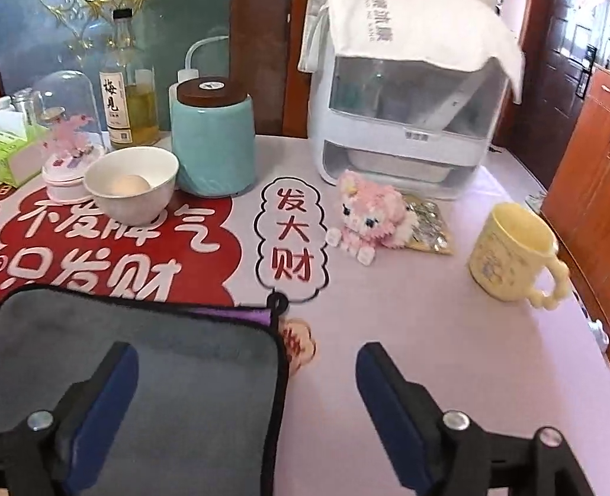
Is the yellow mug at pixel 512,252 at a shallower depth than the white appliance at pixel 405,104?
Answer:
Yes
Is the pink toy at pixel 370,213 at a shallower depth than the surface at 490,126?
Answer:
Yes
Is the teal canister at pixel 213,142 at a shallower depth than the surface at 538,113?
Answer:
Yes
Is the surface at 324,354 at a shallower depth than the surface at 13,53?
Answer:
Yes
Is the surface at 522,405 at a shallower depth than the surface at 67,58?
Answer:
Yes
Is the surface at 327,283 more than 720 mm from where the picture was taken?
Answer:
No
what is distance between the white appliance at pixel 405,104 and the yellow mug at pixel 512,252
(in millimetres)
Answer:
Approx. 221 mm
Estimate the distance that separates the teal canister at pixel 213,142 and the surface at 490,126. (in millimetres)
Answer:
Approx. 376 mm
